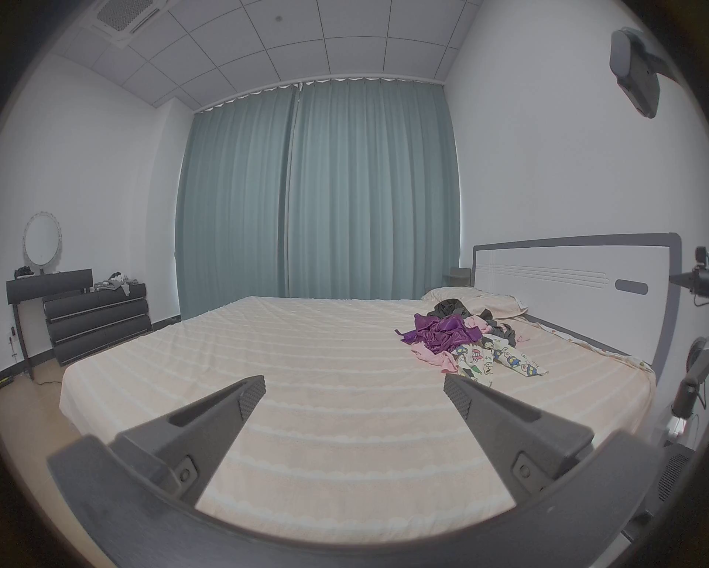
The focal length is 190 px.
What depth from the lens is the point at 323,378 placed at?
474 mm

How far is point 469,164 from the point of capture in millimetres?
1439

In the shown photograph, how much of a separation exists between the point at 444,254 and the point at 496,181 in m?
0.868

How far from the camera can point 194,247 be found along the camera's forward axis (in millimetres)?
1822

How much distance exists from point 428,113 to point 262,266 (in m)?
2.446

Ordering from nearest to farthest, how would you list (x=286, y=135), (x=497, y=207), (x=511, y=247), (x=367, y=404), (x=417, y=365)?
1. (x=367, y=404)
2. (x=417, y=365)
3. (x=511, y=247)
4. (x=497, y=207)
5. (x=286, y=135)

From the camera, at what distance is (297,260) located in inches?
70.99

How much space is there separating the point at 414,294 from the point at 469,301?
0.871 m

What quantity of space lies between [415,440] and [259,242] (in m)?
1.979

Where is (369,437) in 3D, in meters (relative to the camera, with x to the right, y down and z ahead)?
(0.029, 0.277, 0.289)

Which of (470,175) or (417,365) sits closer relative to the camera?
(417,365)

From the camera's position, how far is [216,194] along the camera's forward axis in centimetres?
174.6

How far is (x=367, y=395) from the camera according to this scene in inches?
16.04

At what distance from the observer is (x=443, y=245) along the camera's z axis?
5.960 ft

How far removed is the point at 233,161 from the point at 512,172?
2.585 m

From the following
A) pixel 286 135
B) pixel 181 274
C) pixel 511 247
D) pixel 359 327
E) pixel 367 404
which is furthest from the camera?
pixel 181 274

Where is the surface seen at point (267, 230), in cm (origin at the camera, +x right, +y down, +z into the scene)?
(-85.5, -52.6, 177.6)

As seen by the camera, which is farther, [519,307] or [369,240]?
[369,240]

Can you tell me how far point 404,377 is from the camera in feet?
1.573

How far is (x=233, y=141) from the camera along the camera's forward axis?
167.4 cm

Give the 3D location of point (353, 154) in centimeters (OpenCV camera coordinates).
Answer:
(-0.2, -127.4, 167.1)

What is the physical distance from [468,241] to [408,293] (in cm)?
75.4
